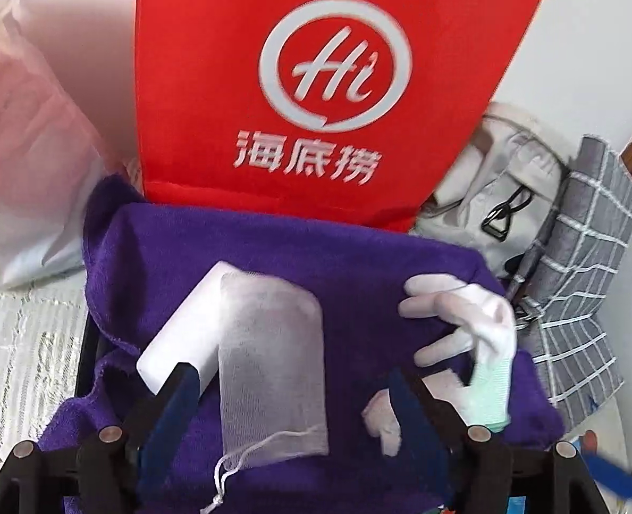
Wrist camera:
Camera-to-purple towel located at 279,255 range? 24.9 cm.
Does the red paper bag located at 327,74 or the pale green cuff located at 491,391 sit farther from the camera? The pale green cuff.
Tell me how far into the scene the light grey bag located at 497,180 sits, measured from the camera. 27.0 cm.
Work out how far the white block located at 188,329 is from the camera's viewpoint. 15.2 cm.
